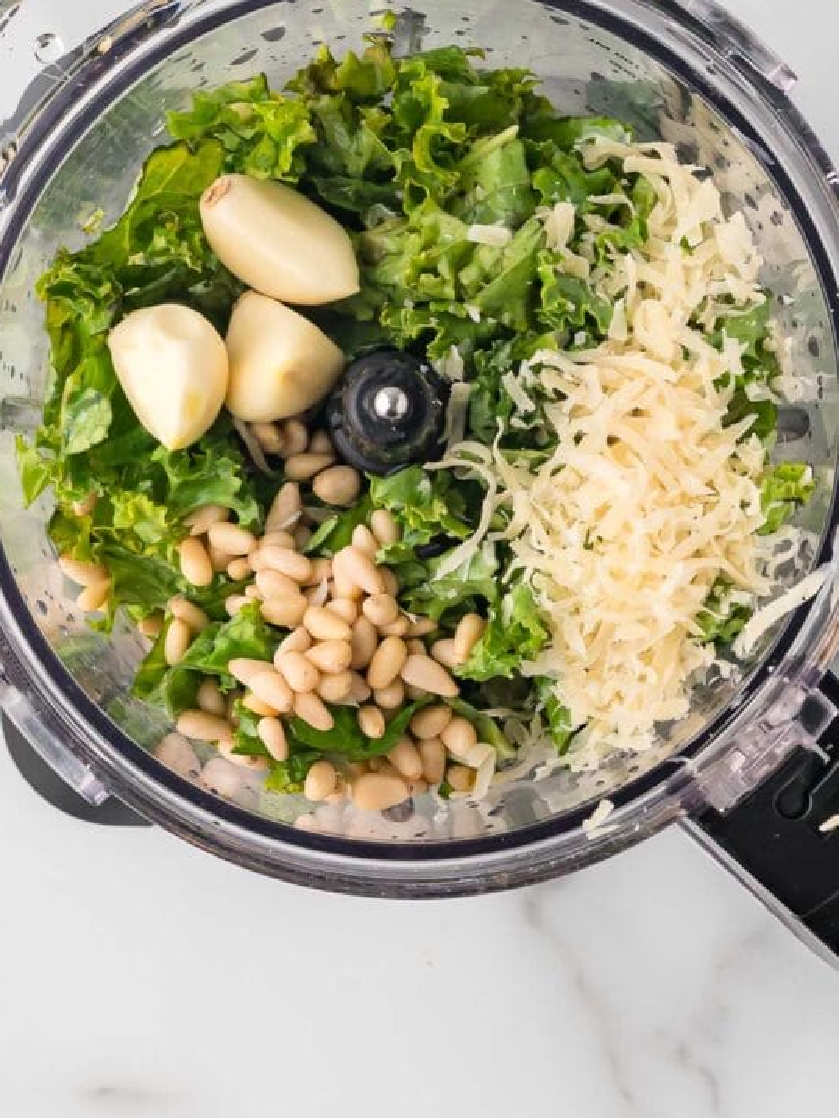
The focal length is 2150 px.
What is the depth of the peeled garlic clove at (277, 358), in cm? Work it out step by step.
Edges: (252, 292), (252, 423)
Physical size ≈ 2.6 cm
Size in pixels = 423 − 292 = 131 px
Distance = focal length × physical size / size in pixels = 2150 × 2.6 / 131 = 42.7 cm
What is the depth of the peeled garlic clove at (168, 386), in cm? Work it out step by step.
Edges: (167, 303), (167, 450)
Physical size ≈ 2.8 cm
Size in pixels = 450 − 303 = 147 px
Distance = focal length × physical size / size in pixels = 2150 × 2.8 / 147 = 41.0 cm
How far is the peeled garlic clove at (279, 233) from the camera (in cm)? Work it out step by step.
Edges: (203, 192), (355, 294)
Physical size ≈ 3.6 cm
Size in pixels = √((355 − 203)² + (294 − 192)²) = 183 px
Distance = focal length × physical size / size in pixels = 2150 × 3.6 / 183 = 42.3 cm
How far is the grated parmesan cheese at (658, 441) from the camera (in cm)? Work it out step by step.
Edges: (579, 149), (710, 666)
Physical size ≈ 10.3 cm
Size in pixels = √((710 − 579)² + (666 − 149)²) = 533 px
Distance = focal length × physical size / size in pixels = 2150 × 10.3 / 533 = 41.5 cm
